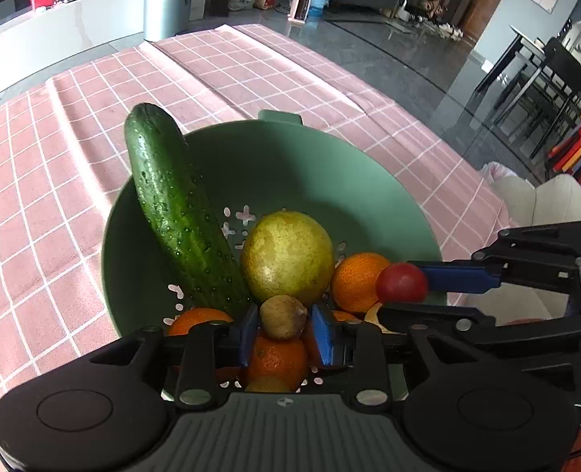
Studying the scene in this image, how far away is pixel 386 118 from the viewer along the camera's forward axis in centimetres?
40.1

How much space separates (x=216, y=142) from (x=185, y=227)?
0.074m

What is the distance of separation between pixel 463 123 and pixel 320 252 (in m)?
1.800

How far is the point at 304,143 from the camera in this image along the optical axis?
21.4 centimetres

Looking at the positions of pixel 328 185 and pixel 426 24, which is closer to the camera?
pixel 328 185

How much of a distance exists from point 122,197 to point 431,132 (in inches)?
17.55

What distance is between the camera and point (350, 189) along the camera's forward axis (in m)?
0.227

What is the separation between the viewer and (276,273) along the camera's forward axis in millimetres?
172

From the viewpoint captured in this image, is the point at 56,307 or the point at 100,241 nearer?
the point at 56,307

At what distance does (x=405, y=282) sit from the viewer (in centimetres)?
14.2

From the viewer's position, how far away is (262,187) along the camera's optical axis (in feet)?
0.775

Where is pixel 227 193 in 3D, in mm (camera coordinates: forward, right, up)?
(227, -48, 33)

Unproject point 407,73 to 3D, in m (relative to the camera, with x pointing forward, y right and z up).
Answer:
(1.653, 0.774, 1.069)

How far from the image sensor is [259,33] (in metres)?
0.486

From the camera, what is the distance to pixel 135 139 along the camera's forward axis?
0.127 metres

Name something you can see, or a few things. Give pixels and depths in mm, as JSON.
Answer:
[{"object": "pink checked tablecloth", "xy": [61, 231], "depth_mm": 198}, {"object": "small brown fruit", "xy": [283, 319], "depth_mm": 152}, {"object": "green colander bowl", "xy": [303, 170], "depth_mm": 230}, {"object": "red tomato", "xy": [401, 282], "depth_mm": 143}, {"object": "cucumber", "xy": [173, 207], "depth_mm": 140}, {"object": "large yellow-green fruit", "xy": [287, 255], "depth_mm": 174}]

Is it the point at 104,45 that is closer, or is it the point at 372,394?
the point at 372,394

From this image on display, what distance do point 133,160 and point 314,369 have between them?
16.3 cm
